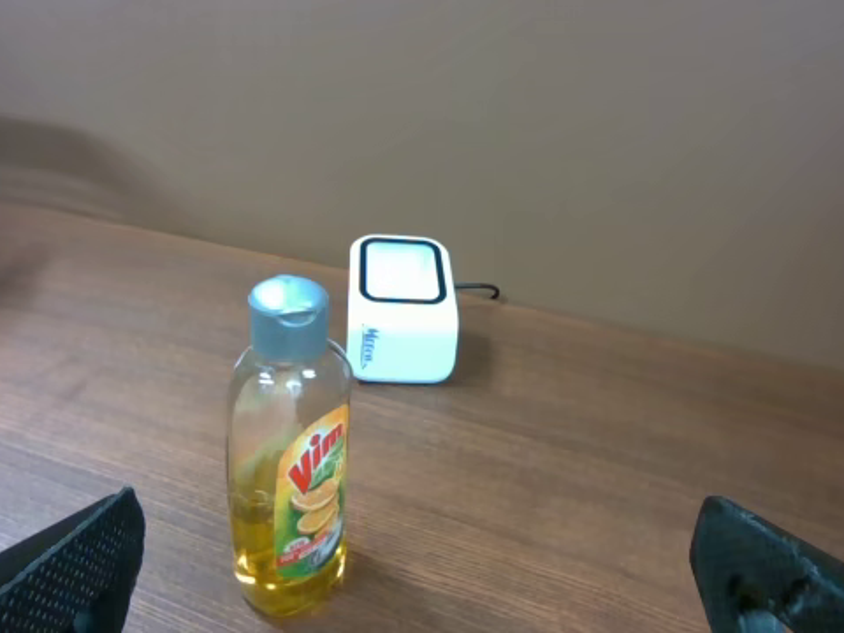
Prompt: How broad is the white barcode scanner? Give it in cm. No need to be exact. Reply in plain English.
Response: Probably around 9 cm.

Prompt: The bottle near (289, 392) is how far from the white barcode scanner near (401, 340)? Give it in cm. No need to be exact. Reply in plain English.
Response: I get 23 cm.

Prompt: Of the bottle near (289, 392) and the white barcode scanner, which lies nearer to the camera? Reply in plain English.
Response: Should be the bottle.

